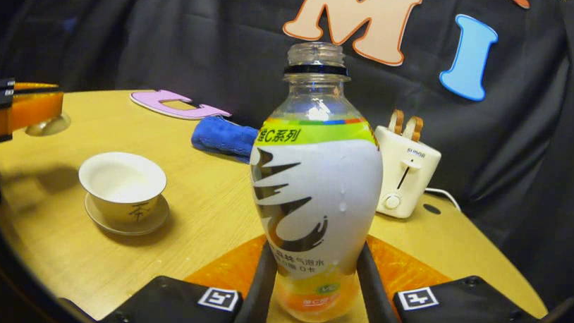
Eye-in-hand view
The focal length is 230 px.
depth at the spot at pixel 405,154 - 0.38 metres.
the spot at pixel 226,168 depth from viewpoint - 0.43 metres.
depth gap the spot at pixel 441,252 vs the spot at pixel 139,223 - 0.14 metres.
